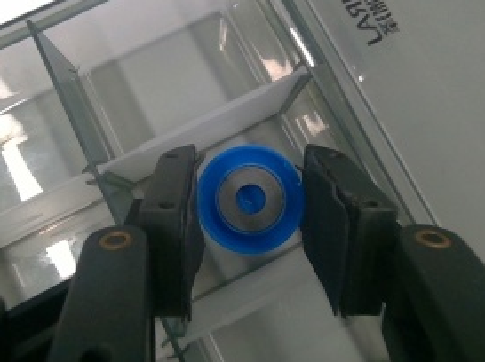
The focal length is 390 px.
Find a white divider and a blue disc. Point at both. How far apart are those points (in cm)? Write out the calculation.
White divider: at (256, 105), depth ≈ 11.5 cm
Blue disc: at (244, 157), depth ≈ 8.9 cm
Offset in the image plane ≈ 1.6 cm
Depth offset = 11.5 - 8.9 = 2.6 cm
Straight-line distance = √(offset in the image plane² + depth offset²) = √(1.6² + 2.6²) = 3.1 cm
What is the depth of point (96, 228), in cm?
13.8
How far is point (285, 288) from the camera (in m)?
0.14
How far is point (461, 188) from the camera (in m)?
0.14
